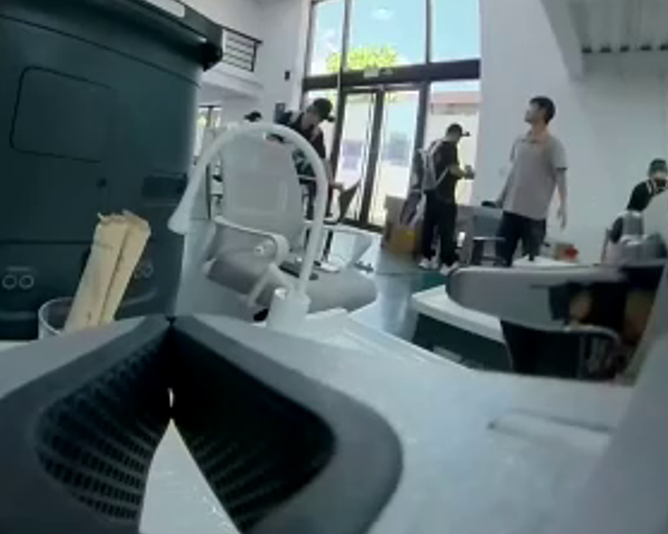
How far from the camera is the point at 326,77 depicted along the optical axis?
6.312m

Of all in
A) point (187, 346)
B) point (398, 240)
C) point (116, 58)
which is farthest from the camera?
point (398, 240)

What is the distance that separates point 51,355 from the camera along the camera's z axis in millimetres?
74

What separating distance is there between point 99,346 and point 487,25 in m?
5.847

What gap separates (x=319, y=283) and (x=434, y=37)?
5607mm

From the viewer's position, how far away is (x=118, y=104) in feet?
1.472

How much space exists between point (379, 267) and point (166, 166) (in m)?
3.877

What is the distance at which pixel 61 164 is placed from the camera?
0.393 meters

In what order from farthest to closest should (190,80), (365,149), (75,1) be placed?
(365,149) > (190,80) > (75,1)

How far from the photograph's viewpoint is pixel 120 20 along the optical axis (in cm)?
39.5

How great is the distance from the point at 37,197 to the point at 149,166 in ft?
0.699

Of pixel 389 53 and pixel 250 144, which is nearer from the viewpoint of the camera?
pixel 250 144

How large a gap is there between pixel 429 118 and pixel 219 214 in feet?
17.169

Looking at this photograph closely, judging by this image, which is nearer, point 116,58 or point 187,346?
point 187,346

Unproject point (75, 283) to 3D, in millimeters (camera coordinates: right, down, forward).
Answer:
(-389, 52, 484)

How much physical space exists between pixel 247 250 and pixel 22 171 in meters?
0.839

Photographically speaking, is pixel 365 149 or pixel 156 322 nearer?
pixel 156 322

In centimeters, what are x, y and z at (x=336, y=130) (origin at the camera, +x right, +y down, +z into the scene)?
(14.8, -241.2, 652.2)

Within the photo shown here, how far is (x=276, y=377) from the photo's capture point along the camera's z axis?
8.7cm

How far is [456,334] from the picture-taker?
1.137 m

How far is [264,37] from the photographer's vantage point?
6.460 m

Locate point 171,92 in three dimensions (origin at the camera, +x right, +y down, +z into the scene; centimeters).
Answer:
(-27.3, -30.4, 54.5)

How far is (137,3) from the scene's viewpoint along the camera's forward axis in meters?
0.367
